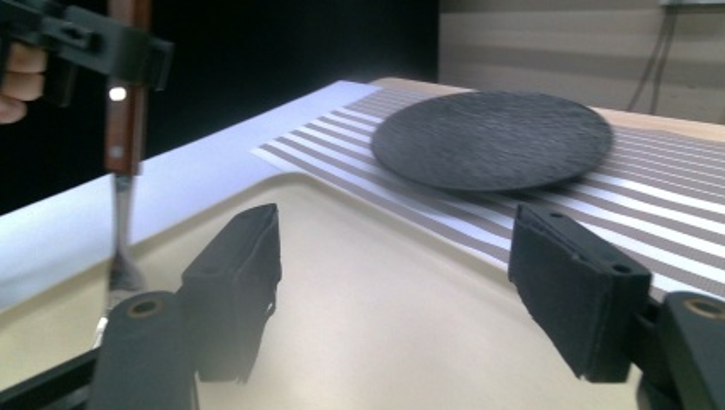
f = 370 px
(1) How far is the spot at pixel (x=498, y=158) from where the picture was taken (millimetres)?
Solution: Approximately 324 millimetres.
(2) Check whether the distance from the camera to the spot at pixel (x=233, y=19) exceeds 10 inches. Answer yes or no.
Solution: yes
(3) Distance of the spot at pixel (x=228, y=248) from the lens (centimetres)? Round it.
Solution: Close to 8 centimetres.
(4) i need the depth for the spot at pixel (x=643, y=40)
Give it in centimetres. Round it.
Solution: The depth is 114 centimetres.
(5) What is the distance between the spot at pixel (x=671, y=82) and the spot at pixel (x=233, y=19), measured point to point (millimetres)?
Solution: Straight line: 1287 millimetres.
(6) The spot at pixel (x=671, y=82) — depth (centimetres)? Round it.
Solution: 115 centimetres.
